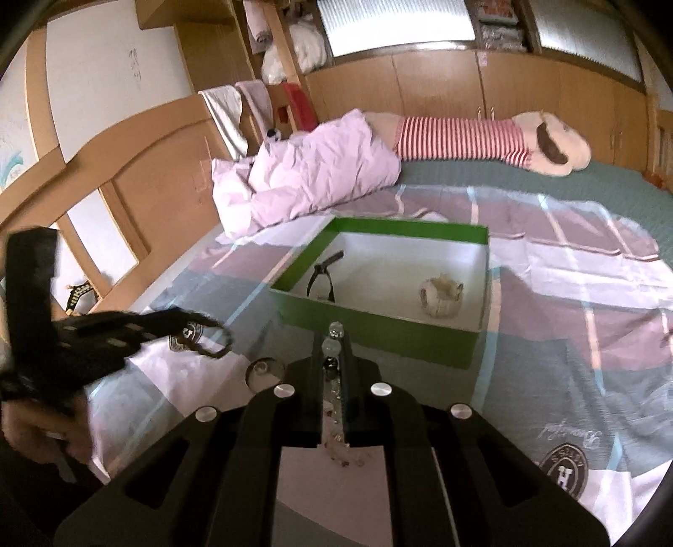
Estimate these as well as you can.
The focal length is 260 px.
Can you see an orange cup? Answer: No.
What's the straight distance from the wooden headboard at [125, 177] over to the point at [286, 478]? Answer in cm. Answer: 70.0 cm or so.
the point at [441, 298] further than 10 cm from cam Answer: Yes.
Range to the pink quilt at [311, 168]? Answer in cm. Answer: Approximately 65.5 cm.
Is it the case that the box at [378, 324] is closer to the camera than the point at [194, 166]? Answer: Yes.
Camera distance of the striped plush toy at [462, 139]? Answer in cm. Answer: Maybe 77.1 cm.
